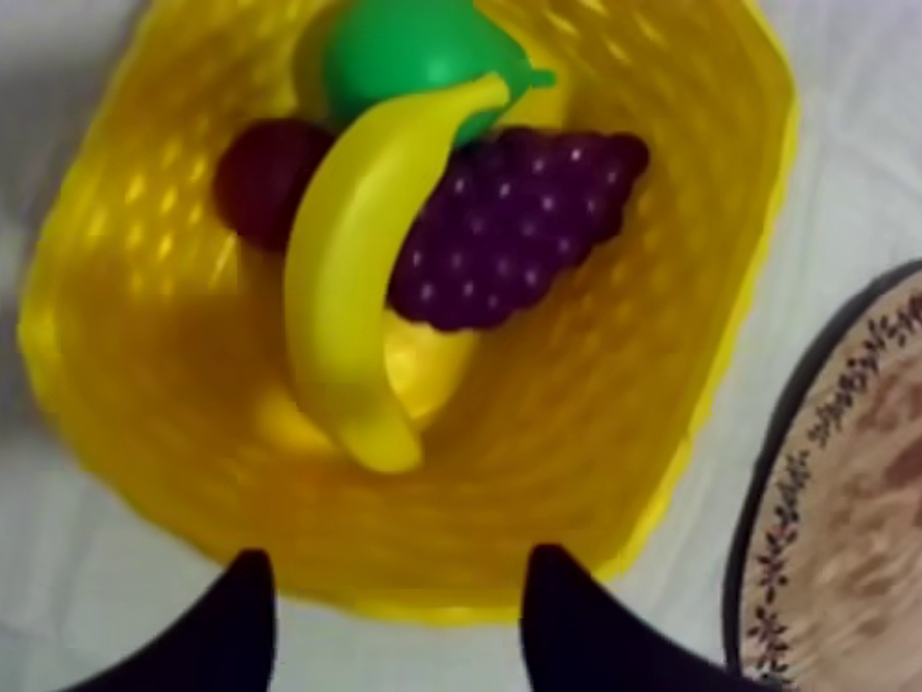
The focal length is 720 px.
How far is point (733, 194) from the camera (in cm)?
20.6
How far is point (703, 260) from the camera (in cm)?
21.0
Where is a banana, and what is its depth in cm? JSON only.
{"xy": [381, 170], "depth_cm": 21.1}
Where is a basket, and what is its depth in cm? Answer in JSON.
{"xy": [558, 403], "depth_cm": 24.5}
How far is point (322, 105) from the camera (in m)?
0.261
